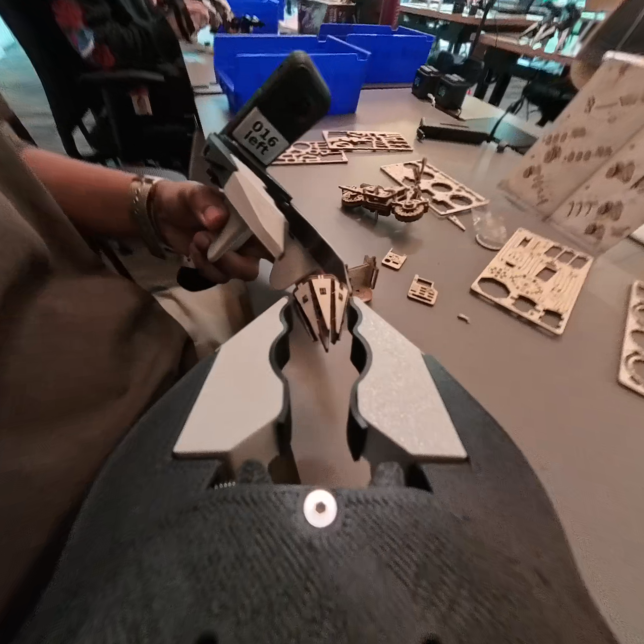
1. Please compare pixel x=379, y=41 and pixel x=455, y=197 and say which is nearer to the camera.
pixel x=455, y=197
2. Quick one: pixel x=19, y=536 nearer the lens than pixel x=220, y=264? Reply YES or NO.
YES
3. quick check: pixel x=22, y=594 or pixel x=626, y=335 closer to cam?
pixel x=22, y=594
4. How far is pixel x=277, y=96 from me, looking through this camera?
about 21.0 cm
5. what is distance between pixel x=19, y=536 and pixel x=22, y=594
about 2.6 cm
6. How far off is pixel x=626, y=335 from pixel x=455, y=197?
about 27.1 cm
